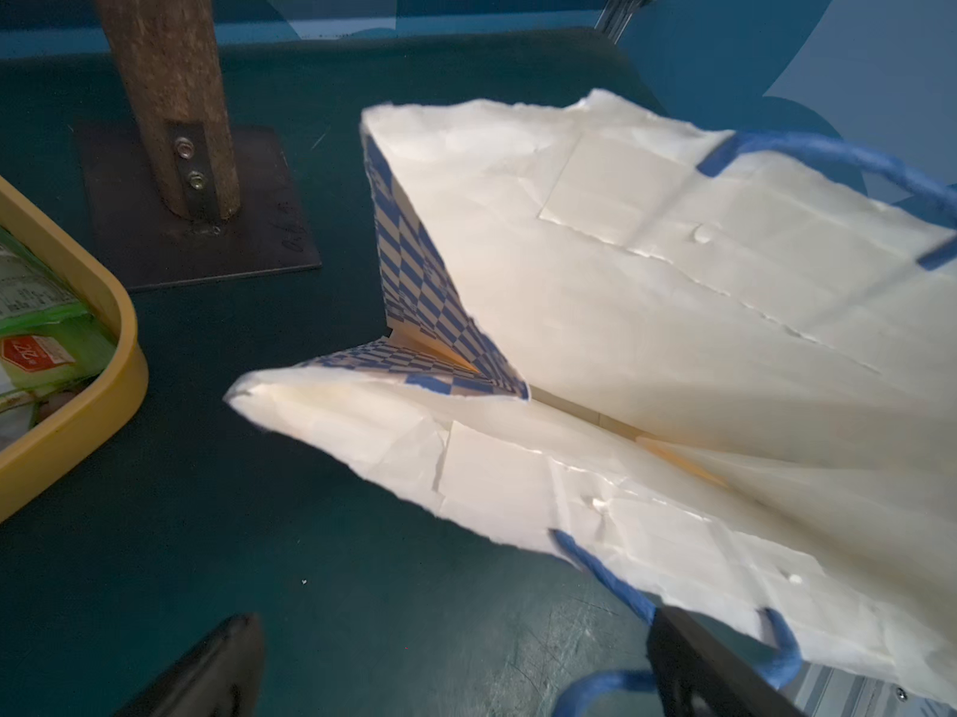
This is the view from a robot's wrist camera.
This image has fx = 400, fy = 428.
Which side of the image centre is crowded by the yellow tray at pixel [120, 373], right or left?
=> Left
Of the left or right border of the picture, which does the dark base plate at pixel [205, 254] sit nearer to?
=> Left
